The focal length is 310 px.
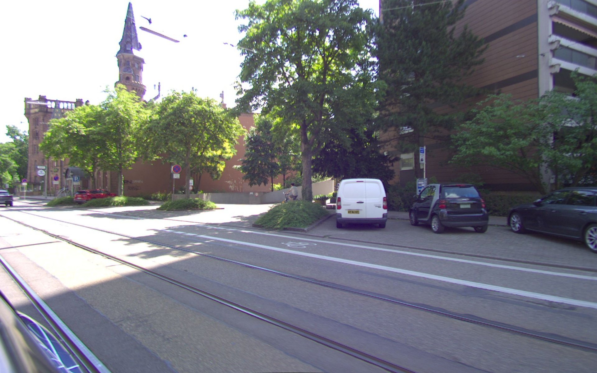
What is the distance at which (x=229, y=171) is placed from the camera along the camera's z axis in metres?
45.5

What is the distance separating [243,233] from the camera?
10.5m

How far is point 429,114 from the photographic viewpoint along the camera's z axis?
16733 mm

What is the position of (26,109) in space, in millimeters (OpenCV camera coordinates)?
(-64832, -17966, 75359)

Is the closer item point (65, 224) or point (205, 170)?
point (65, 224)

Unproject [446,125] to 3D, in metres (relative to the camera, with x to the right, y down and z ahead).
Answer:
(8.05, -3.07, 16.41)

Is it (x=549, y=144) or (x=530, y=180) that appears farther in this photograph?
(x=530, y=180)

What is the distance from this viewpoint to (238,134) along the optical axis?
22.6 metres

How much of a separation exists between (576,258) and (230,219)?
12423 millimetres

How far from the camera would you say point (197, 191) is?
125 feet

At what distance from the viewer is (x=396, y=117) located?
15.2m

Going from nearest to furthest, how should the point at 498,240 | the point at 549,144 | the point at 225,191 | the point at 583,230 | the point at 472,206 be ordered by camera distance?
the point at 583,230
the point at 498,240
the point at 472,206
the point at 549,144
the point at 225,191

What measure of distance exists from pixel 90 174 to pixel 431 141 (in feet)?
118

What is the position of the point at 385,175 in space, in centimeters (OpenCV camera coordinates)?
(535, -54, 1804)

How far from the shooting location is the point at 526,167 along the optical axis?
13813 mm

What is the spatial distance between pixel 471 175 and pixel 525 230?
996 cm

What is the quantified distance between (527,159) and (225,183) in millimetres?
38147

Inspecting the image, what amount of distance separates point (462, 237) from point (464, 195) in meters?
1.34

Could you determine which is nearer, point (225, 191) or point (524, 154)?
point (524, 154)

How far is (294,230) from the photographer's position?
34.6ft

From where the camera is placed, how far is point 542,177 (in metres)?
13.4

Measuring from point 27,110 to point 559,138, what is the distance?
99562 mm

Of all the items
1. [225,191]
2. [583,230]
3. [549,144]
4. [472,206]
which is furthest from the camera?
[225,191]
